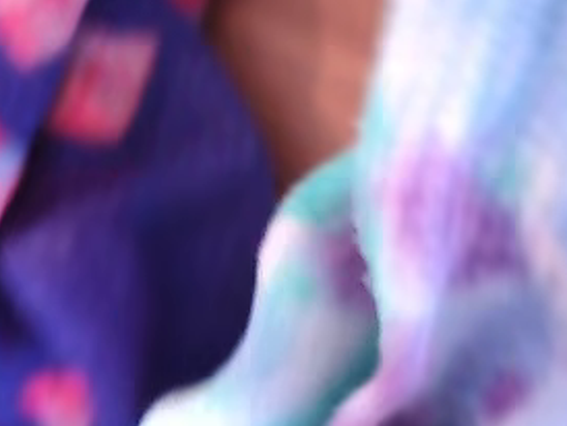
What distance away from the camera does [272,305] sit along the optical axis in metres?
0.122

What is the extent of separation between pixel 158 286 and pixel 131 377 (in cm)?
1.3

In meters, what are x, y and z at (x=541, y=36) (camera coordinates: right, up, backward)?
(0.033, 0.023, -0.118)

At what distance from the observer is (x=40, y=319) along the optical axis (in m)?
0.133

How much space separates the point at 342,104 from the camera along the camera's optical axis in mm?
133

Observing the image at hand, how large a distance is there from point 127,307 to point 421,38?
53 millimetres

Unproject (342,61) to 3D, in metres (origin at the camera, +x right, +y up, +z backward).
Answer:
(0.008, 0.021, -0.133)

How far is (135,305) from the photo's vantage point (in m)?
0.131

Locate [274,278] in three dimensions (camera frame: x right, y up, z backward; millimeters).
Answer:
(-1, -8, -122)

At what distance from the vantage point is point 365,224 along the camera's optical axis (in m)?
0.119

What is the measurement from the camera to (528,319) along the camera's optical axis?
0.114 m

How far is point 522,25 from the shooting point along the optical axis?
11.8cm

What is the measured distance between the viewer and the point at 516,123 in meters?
0.117

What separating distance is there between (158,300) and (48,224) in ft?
0.059

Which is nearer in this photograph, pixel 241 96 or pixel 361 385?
pixel 361 385

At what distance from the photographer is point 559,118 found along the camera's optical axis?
117mm

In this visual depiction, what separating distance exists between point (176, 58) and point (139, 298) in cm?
3.4

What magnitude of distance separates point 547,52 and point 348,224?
33mm
